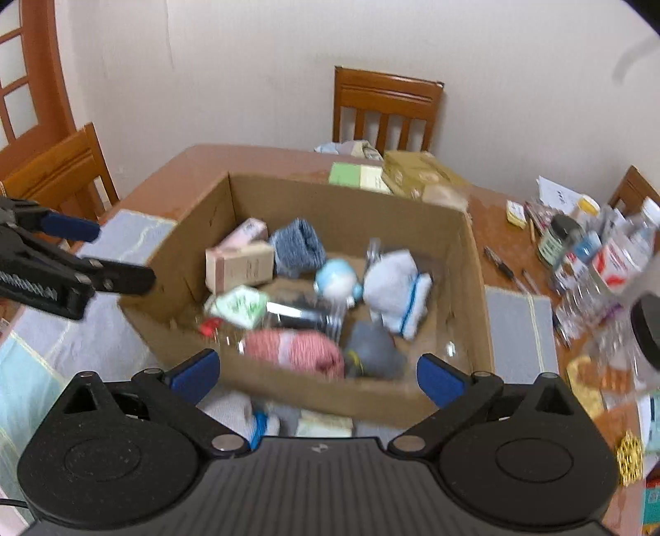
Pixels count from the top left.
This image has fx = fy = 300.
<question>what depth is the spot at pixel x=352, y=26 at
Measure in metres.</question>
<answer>0.790m</answer>
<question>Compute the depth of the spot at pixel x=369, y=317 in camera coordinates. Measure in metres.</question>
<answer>0.341m</answer>
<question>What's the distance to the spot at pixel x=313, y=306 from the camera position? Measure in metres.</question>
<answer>0.296m</answer>
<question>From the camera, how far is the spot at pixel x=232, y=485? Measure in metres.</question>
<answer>0.043m</answer>
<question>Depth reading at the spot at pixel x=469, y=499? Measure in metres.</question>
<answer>0.037m</answer>
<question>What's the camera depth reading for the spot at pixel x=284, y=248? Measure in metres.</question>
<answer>0.341m</answer>
